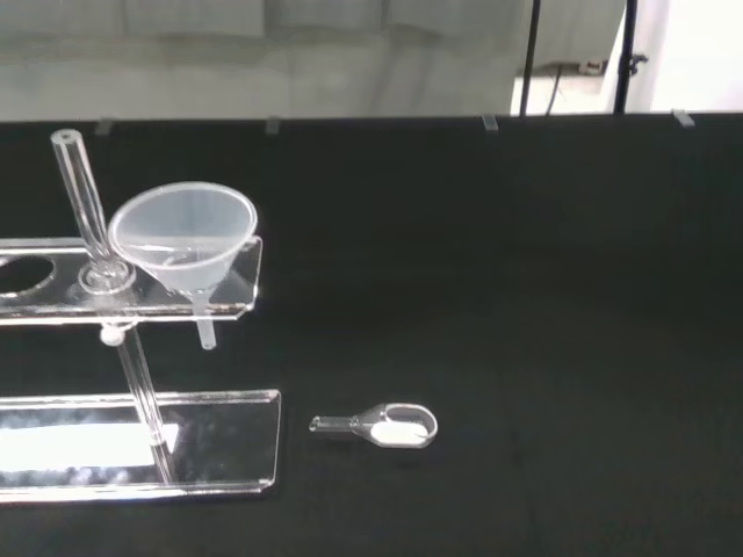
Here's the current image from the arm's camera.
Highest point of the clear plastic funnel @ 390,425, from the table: 1.9 centimetres
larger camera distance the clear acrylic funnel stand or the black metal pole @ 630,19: the black metal pole
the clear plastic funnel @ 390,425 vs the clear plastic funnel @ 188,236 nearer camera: the clear plastic funnel @ 188,236
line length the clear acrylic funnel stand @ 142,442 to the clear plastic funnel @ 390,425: 20.6 centimetres
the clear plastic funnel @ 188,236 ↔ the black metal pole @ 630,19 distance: 108.3 centimetres
